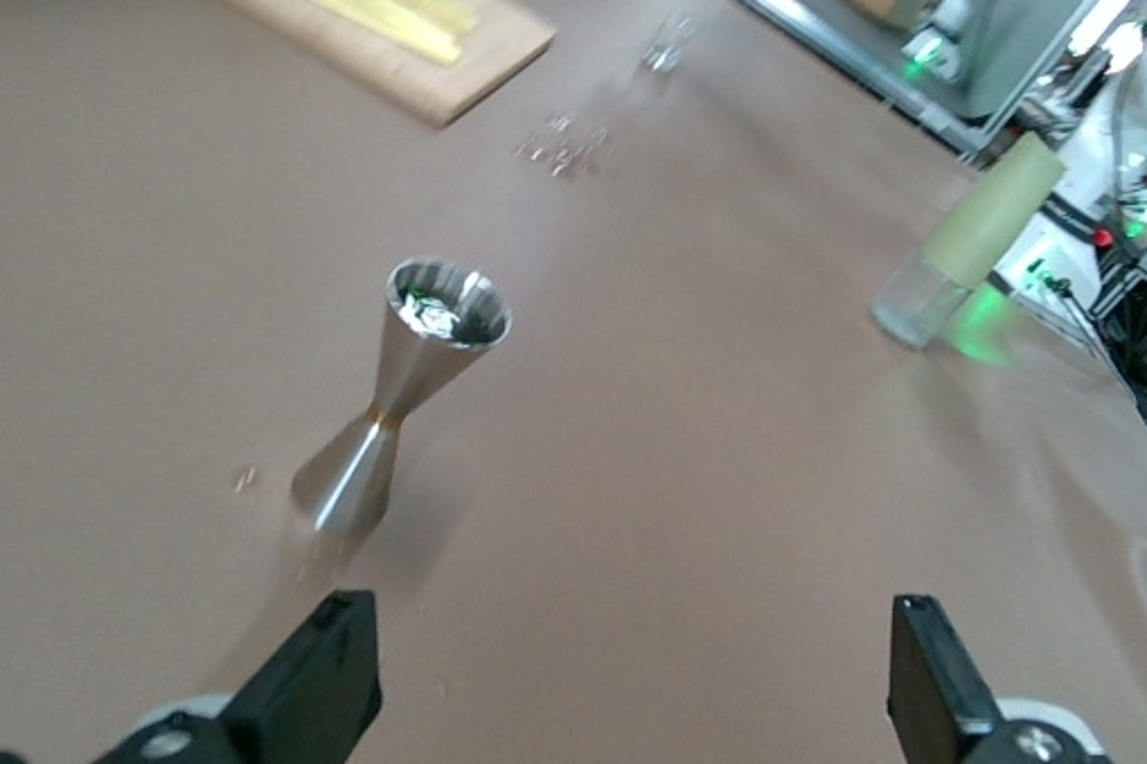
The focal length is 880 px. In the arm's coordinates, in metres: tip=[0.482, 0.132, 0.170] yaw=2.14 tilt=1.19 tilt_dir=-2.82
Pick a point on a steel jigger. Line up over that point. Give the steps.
Steel jigger: at (404, 391)
Spot straight below the gripper: below the picture
Gap right in the picture ≈ -0.050 m
Gap up in the picture ≈ 0.153 m
Picture right, in the arm's axes = (cos(yaw), sin(yaw)) = (cos(2.14), sin(2.14)) = (-0.539, 0.842)
Picture up, in the arm's axes = (-sin(yaw), cos(yaw)) = (-0.842, -0.539)
Move = gap right × picture right + gap up × picture up = -0.050 × (-0.539, 0.842) + 0.153 × (-0.842, -0.539) = (-0.102, -0.125) m
Target = tip + move = (0.482, 0.132) + (-0.102, -0.125) = (0.380, 0.007) m
Length of the move = √((-0.102)² + (-0.125)²) = 0.161 m
Already lined up (within 0.02 m)? 0.161 ≥ 0.02, so no
